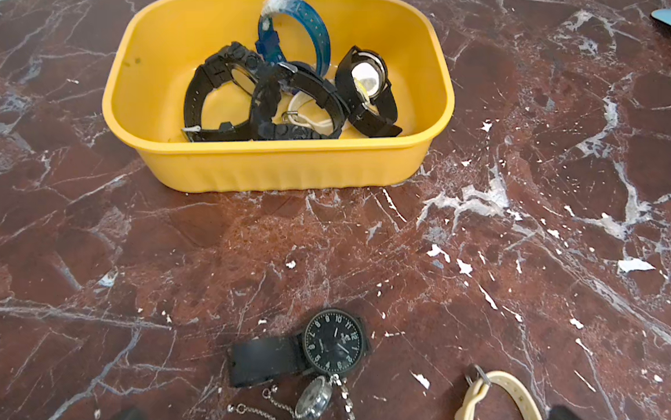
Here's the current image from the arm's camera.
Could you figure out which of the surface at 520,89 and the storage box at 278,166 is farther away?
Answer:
the surface at 520,89
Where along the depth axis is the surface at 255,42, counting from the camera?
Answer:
0.366 m
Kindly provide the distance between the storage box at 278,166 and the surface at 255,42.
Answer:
0.154 m
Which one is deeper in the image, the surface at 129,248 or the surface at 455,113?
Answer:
the surface at 455,113
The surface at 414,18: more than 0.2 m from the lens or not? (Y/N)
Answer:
Y
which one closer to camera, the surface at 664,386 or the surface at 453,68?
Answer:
the surface at 664,386
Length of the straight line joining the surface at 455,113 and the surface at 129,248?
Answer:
0.296 m
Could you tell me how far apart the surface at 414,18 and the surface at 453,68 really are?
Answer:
0.086 m
